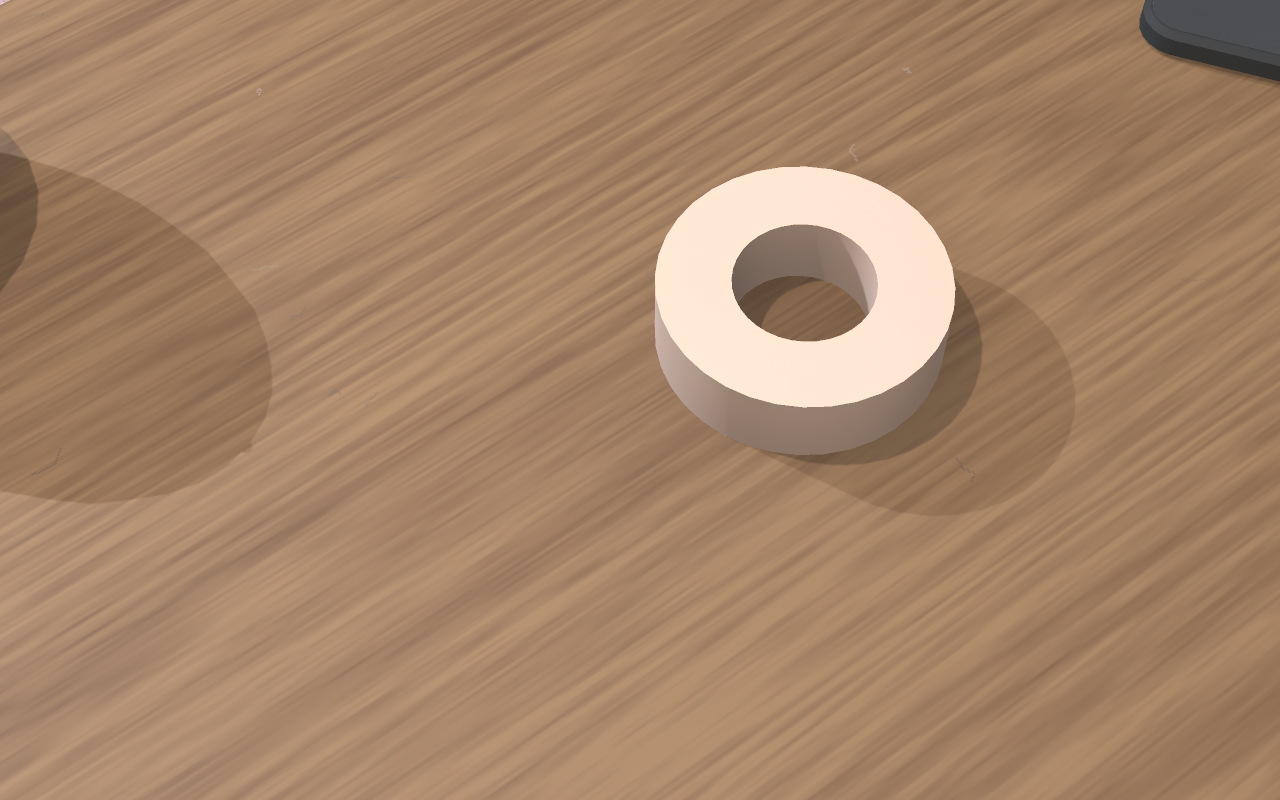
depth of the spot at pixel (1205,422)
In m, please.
0.423

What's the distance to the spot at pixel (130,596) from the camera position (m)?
0.401

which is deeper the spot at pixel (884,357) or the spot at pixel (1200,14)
spot at pixel (1200,14)

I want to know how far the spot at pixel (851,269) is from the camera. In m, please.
0.435

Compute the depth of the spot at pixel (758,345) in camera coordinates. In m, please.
0.412

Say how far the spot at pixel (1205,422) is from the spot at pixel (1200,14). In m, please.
0.117

